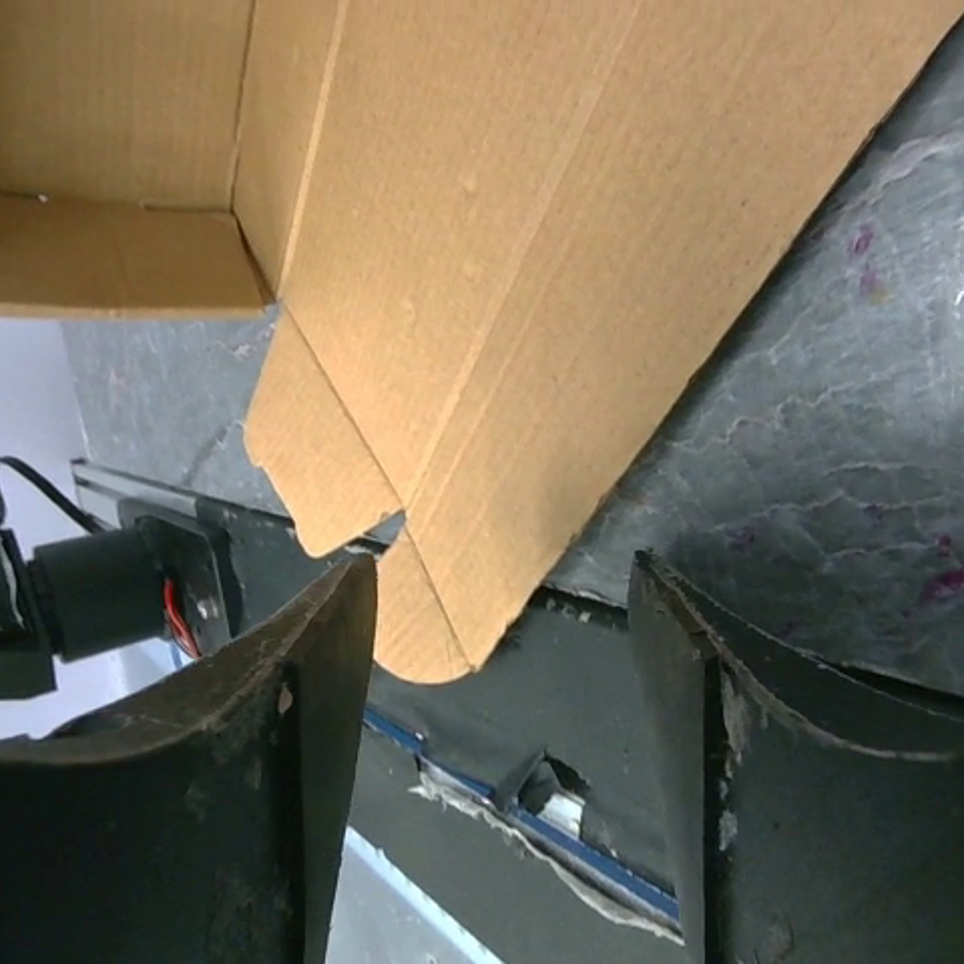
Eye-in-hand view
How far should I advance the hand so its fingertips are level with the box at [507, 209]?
2.6 inches
